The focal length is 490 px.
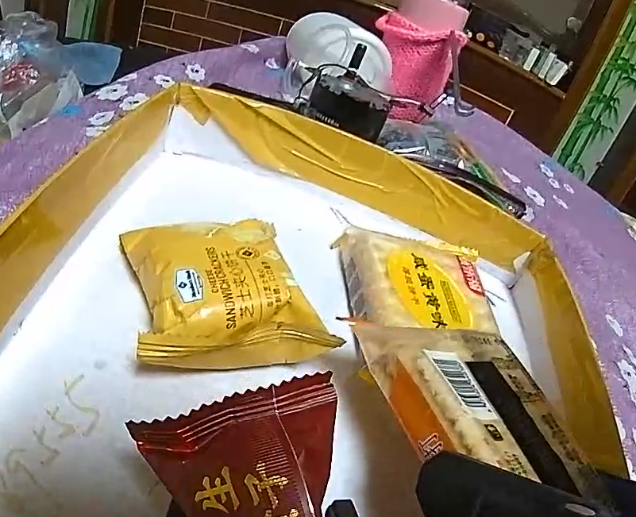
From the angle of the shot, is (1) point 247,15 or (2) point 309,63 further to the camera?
(1) point 247,15

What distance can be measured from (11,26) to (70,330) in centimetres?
103.3

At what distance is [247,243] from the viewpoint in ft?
0.567

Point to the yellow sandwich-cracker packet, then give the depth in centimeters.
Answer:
[222,294], 14.9 centimeters

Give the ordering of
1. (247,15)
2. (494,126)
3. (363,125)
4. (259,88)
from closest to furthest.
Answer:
1. (363,125)
2. (259,88)
3. (494,126)
4. (247,15)

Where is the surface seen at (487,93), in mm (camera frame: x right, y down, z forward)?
(421, -430, 1125)

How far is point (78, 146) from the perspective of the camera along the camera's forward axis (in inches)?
9.75

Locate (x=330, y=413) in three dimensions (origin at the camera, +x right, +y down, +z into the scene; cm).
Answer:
(0.3, 3.6, 11.0)

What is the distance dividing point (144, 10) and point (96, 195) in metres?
1.222

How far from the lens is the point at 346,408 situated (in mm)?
168

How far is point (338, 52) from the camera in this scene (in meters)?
0.417

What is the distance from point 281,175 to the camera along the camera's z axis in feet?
0.882

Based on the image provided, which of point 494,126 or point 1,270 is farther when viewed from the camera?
point 494,126

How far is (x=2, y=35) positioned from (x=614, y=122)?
153.7 cm

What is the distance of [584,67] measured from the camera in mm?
1040

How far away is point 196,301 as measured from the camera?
145mm

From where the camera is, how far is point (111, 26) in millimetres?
1200

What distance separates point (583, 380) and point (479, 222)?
0.361 ft

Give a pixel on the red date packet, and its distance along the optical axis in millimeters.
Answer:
[245,472], 95 millimeters
